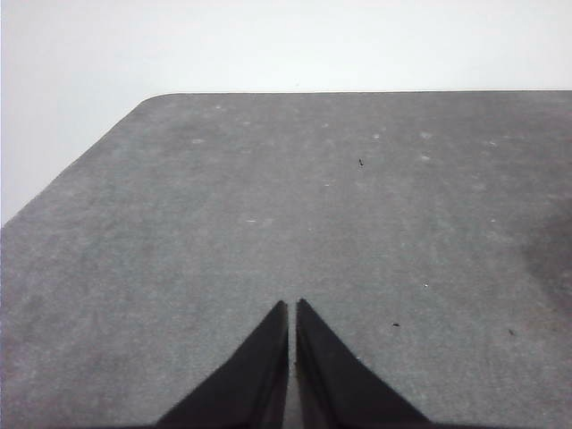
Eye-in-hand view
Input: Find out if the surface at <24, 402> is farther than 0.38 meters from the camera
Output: No
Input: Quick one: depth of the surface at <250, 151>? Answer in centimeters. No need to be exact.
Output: 50 centimeters
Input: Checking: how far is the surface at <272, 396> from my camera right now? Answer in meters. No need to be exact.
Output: 0.09 meters
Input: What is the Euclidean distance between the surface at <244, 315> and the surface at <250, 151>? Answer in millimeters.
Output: 270 millimeters
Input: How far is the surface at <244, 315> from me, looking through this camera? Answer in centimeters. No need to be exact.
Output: 27 centimeters
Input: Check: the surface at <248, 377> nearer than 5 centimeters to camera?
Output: No
